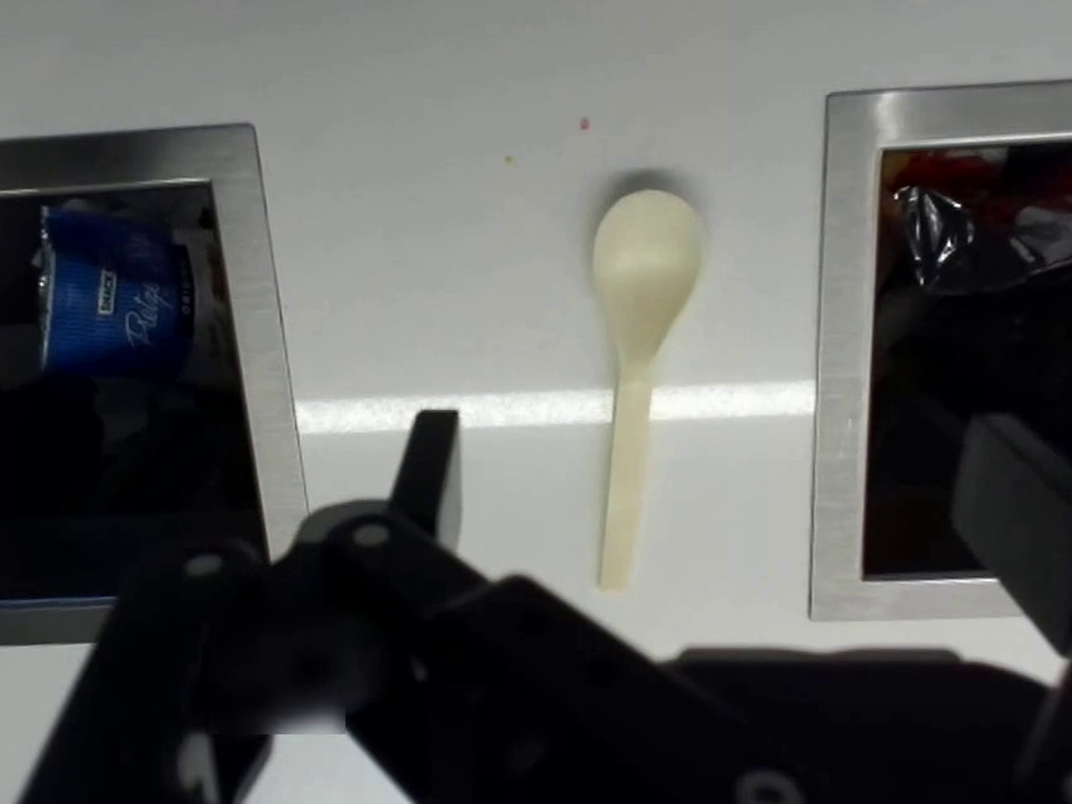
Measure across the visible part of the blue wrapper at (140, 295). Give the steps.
True size: about 8.4 cm
Opposite edges: (42, 290), (194, 299)
Size in the image = sqrt((194 - 42)^2 + (299 - 290)^2) = 152 px
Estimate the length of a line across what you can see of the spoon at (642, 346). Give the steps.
True size: about 13.4 cm
Opposite edges: (631, 566), (650, 190)
Size in the image = sqrt((650 - 631)^2 + (566 - 190)^2) = 376 px
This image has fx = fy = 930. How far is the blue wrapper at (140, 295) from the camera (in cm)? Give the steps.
Depth = focal length * true size / size in the image = 930 * 8.4 / 152 = 51.4 cm
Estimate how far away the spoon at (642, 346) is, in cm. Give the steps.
Depth = focal length * true size / size in the image = 930 * 13.4 / 376 = 33.1 cm
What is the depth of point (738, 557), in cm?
33.2
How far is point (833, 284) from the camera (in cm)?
30.3
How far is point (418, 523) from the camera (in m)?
0.123
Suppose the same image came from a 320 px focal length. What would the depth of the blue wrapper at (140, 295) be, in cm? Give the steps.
Depth = focal length * true size / size in the image = 320 * 8.4 / 152 = 17.7 cm
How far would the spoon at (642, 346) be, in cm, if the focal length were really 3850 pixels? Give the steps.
Depth = focal length * true size / size in the image = 3850 * 13.4 / 376 = 137.2 cm
